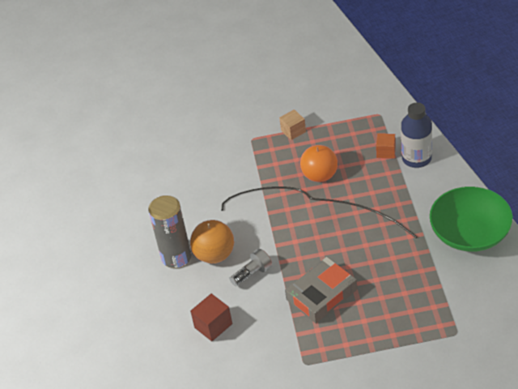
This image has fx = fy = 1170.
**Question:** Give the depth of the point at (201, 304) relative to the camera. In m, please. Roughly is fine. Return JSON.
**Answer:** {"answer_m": 1.9}

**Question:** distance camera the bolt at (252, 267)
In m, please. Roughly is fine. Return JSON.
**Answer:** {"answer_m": 1.9}

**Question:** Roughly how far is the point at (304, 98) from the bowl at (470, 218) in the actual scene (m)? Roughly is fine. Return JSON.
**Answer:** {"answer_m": 0.4}

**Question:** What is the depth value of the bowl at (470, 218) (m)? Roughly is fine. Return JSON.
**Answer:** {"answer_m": 2.0}

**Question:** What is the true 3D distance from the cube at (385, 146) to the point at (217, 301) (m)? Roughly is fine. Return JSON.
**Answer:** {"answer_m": 0.4}

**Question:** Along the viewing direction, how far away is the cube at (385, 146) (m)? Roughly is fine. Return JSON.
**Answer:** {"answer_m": 2.1}

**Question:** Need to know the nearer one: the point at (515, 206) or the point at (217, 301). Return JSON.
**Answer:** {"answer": "point at (217, 301)"}

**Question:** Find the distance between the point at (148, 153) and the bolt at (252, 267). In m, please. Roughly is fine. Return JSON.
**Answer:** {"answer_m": 0.4}

